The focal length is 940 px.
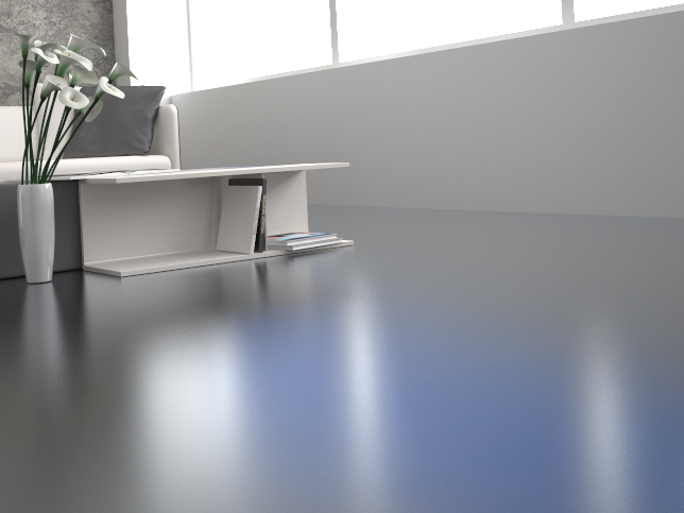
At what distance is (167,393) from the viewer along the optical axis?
1540mm

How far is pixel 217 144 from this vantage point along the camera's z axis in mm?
7123

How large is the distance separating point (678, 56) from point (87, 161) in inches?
115

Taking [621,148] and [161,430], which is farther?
[621,148]

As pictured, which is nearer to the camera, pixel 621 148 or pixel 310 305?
pixel 310 305

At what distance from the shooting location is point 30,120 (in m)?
2.82

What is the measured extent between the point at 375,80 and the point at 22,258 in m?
3.04

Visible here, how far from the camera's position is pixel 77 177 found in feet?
10.2

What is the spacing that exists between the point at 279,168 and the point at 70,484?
2288 mm

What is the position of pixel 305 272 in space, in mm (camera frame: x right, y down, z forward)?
(-113, 47, 2895)

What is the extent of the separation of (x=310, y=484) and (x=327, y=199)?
16.3ft

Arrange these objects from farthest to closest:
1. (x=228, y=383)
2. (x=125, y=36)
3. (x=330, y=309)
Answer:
1. (x=125, y=36)
2. (x=330, y=309)
3. (x=228, y=383)

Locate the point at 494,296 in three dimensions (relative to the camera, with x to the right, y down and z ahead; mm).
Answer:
(366, 94, 2303)

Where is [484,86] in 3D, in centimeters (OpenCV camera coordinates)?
(74, -88, 482)

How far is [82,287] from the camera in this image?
2805mm

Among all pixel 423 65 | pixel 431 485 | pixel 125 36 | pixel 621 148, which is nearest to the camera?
pixel 431 485

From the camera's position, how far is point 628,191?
4.22m

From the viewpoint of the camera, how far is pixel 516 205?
15.6 feet

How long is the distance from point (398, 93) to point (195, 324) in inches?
137

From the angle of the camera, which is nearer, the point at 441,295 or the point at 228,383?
the point at 228,383

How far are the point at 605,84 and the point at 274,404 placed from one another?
322cm

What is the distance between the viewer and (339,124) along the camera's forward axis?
585 centimetres

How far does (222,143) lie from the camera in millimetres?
7054
